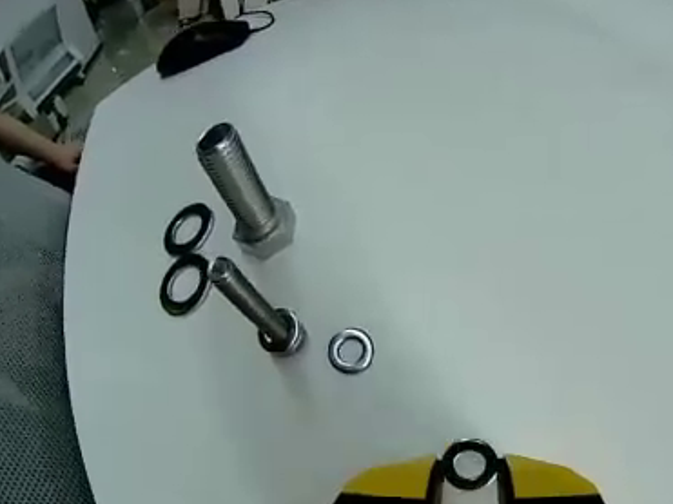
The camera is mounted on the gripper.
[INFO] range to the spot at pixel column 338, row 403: 5.8 inches
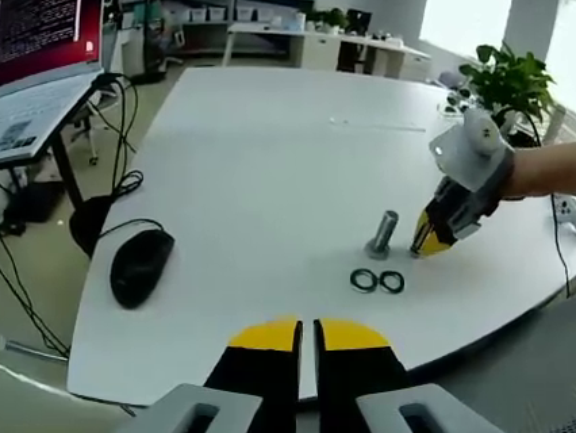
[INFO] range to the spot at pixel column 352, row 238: 15.5 inches
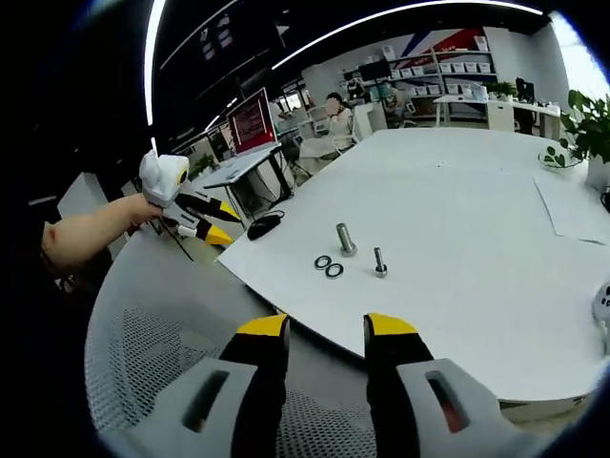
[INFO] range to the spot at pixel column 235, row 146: 36.0 inches
